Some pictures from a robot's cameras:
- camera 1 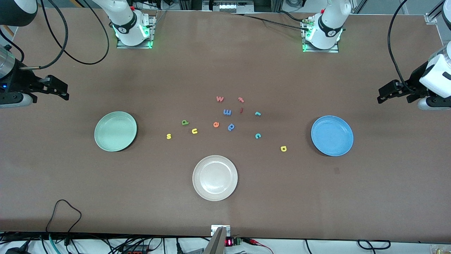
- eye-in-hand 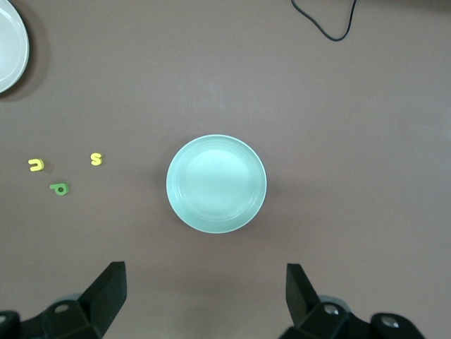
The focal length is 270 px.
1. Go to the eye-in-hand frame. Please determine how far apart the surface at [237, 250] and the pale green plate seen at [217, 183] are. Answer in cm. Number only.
15.4
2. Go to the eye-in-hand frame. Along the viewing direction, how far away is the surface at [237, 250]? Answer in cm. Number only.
58.7
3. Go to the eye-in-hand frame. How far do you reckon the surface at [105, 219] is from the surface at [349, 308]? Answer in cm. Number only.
57.3
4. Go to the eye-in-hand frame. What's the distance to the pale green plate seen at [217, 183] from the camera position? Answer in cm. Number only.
56.1
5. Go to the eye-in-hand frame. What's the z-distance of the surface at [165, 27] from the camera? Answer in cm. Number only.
52.3
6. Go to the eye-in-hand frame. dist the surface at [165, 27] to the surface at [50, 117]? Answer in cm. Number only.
29.1
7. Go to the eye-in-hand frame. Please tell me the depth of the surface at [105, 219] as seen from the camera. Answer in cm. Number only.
57.2
